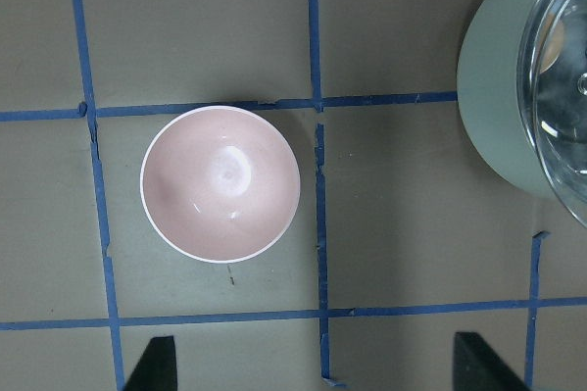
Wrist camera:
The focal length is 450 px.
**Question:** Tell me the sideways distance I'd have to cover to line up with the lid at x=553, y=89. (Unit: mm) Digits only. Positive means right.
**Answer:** 250

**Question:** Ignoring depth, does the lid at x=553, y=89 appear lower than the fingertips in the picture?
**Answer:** no

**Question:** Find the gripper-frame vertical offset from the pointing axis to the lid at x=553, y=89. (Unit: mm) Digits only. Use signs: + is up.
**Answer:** 116

